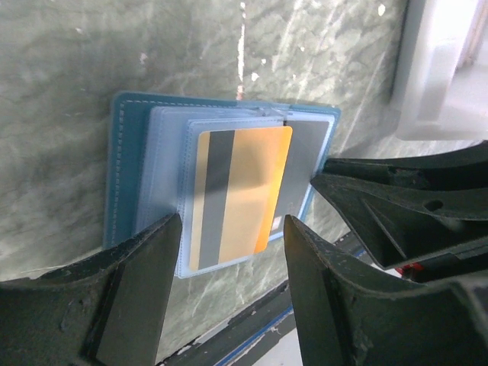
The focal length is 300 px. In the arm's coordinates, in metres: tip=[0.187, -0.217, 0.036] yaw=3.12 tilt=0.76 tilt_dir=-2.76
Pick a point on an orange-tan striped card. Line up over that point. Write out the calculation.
Orange-tan striped card: pixel (240, 194)
Spot straight below the gripper: (222, 204)
Error right in the image: about 0.013 m
Error up in the image: about 0.000 m
Image right, in the arm's axes = (cos(yaw), sin(yaw)) = (cos(3.12), sin(3.12)) = (-1.000, 0.022)
Image up, in the arm's axes = (-sin(yaw), cos(yaw)) = (-0.022, -1.000)
Move = error right * image right + error up * image up = 0.013 * (-1.000, 0.022) + 0.000 * (-0.022, -1.000) = (-0.013, 0.000) m
Goal = tip + move = (0.187, -0.217) + (-0.013, 0.000) = (0.174, -0.217) m
Distance to move = sqrt((-0.013)^2 + 0.000^2) = 0.013 m
Lined up before moving (within 0.02 m)? 0.013 < 0.02, so yes
